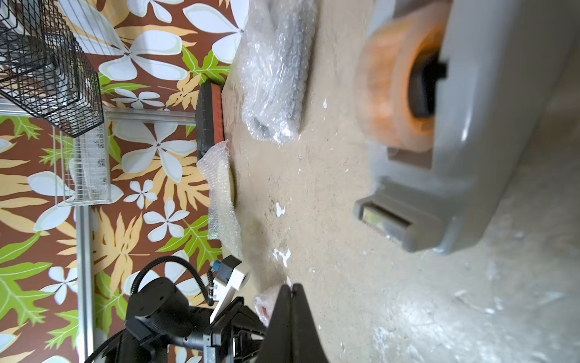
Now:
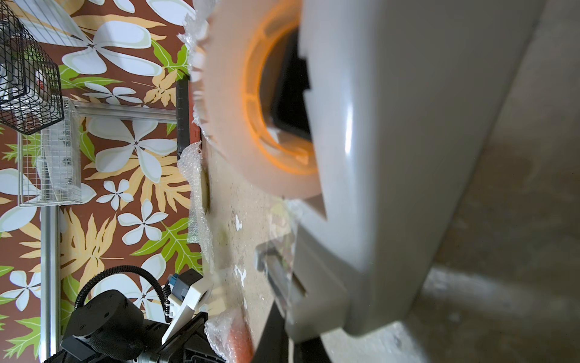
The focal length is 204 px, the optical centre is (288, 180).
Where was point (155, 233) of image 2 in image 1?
[178, 230]
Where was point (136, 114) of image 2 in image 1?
[157, 117]
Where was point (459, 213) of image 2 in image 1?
[522, 161]
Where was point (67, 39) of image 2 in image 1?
[107, 48]
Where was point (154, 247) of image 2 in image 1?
[177, 244]
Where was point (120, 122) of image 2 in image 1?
[143, 125]
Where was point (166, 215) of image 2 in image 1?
[187, 213]
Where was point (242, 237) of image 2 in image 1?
[285, 222]
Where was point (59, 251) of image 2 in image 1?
[92, 248]
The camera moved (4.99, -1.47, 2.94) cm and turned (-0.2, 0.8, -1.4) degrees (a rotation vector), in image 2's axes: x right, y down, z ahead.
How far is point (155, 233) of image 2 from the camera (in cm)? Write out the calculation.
Same point in image 1: (178, 230)
Lens distortion: small
Without the rotation = (178, 230) rotated by (0.2, -0.8, 1.4) degrees = (173, 227)
Parallax in x = 173 − 155 = 18 px
Pixels from centre = 173 − 288 = -115 px
Depth = (focal length × move right − pixels from centre × move ahead) / parallax = (204 × 4.99 − (-115) × 2.94) / 18 = (1017.96 − (-338.1)) / 18 = 1356.06 / 18 = 75.3 cm
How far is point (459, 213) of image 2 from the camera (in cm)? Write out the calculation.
Same point in image 1: (522, 161)
Lens distortion: small
Without the rotation = (522, 161) rotated by (0.2, -0.8, 1.4) degrees = (516, 166)
Parallax in x = 516 − 459 = 57 px
Pixels from centre = 516 − 288 = 228 px
Depth = (focal length × move right − pixels from centre × move ahead) / parallax = (204 × 4.99 − 228 × 2.94) / 57 = (1017.96 − 670.32) / 57 = 347.64 / 57 = 6.1 cm
